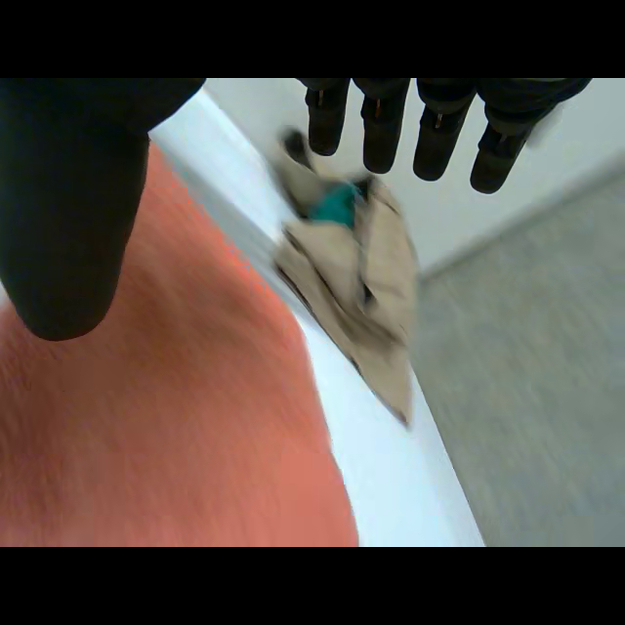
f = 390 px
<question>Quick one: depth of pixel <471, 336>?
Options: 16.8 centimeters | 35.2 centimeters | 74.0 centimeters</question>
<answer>74.0 centimeters</answer>
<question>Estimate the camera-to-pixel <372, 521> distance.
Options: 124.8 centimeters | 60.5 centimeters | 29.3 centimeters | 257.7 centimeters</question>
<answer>29.3 centimeters</answer>
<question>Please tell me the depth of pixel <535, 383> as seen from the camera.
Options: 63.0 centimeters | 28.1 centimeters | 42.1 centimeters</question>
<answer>63.0 centimeters</answer>
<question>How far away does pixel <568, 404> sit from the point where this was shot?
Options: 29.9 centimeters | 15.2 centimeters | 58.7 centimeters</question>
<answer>58.7 centimeters</answer>
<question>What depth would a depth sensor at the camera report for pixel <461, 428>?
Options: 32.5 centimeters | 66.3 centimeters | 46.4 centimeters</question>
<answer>66.3 centimeters</answer>
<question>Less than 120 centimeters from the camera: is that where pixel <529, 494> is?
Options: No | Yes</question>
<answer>Yes</answer>
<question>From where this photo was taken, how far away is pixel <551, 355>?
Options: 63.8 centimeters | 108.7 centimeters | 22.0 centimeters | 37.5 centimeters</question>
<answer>63.8 centimeters</answer>
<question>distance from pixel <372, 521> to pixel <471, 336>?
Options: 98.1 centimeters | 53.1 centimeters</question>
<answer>53.1 centimeters</answer>
